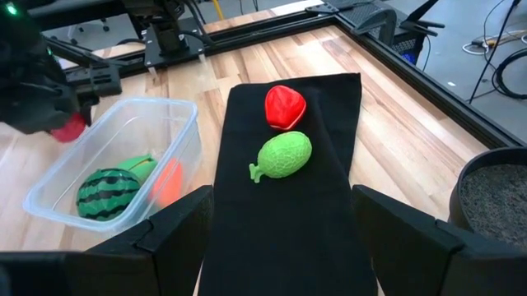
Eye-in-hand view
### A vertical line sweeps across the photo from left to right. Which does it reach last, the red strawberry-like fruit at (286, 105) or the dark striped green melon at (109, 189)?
The red strawberry-like fruit.

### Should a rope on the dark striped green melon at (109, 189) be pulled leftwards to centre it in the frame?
No.

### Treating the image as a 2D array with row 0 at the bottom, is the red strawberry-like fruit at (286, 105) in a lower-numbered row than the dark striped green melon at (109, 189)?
No.

